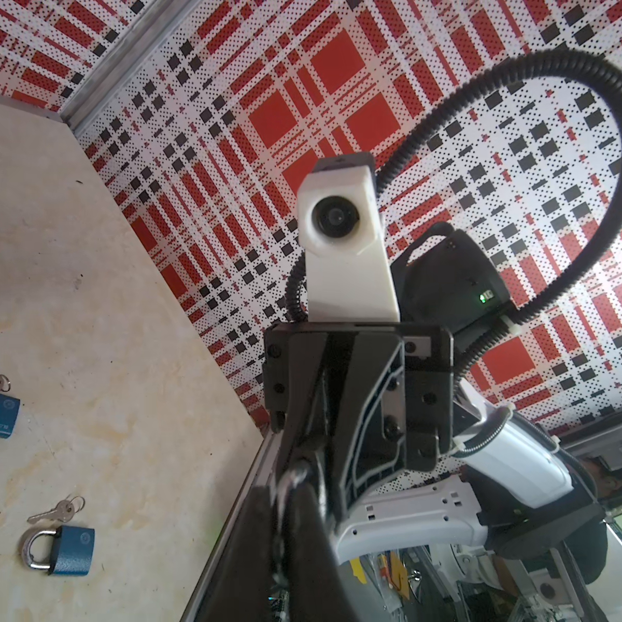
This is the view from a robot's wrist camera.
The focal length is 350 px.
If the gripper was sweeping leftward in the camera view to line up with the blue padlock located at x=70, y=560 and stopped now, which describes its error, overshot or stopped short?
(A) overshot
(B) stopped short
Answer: (B)
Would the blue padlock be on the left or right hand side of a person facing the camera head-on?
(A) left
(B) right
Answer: (B)
